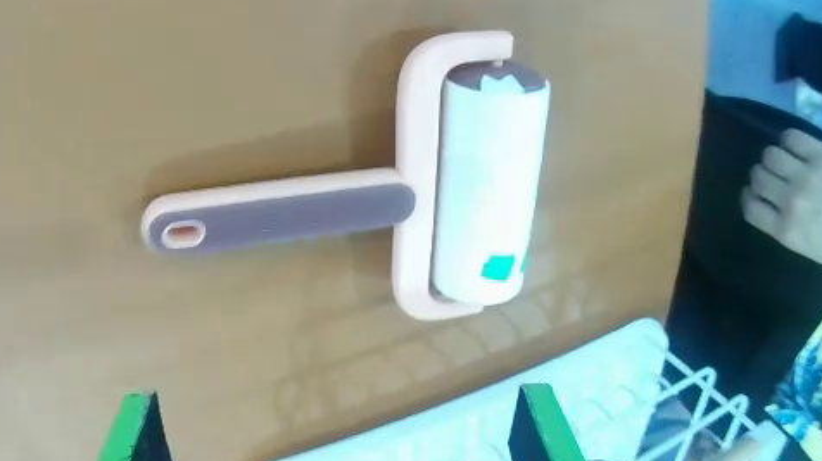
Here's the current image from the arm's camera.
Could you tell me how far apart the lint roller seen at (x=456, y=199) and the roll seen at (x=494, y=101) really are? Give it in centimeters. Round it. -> 5 cm.
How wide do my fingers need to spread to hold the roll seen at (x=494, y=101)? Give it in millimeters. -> 44 mm.
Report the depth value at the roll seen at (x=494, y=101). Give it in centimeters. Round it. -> 24 cm.
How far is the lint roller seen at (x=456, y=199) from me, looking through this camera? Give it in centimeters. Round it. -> 27 cm.
